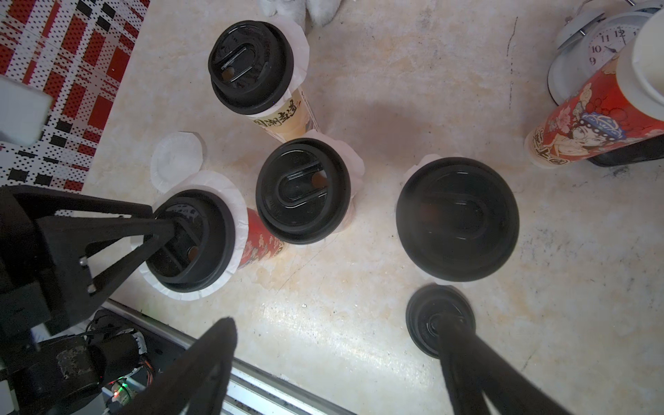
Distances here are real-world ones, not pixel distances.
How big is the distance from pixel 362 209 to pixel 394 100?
0.18m

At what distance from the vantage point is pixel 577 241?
0.31 m

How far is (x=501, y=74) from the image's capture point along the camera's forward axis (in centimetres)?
36.3

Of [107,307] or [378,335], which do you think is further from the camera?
[107,307]

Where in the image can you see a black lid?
(303, 190)

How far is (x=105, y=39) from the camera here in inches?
20.32

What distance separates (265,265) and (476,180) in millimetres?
329

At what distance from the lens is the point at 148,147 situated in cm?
47.1

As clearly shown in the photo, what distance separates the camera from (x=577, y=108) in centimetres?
23.9

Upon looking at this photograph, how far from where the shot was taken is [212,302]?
395mm

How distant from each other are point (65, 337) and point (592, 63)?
2.598 ft

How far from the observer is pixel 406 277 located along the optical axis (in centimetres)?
34.5

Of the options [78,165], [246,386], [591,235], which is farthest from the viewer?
[78,165]

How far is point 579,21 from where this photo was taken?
310mm

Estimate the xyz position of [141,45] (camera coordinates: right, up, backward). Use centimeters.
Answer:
(-43.1, 32.9, -51.7)

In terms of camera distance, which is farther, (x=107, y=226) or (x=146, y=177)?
(x=146, y=177)

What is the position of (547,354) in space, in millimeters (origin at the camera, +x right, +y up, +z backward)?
(275, -182, -299)

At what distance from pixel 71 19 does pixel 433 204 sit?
74.9cm
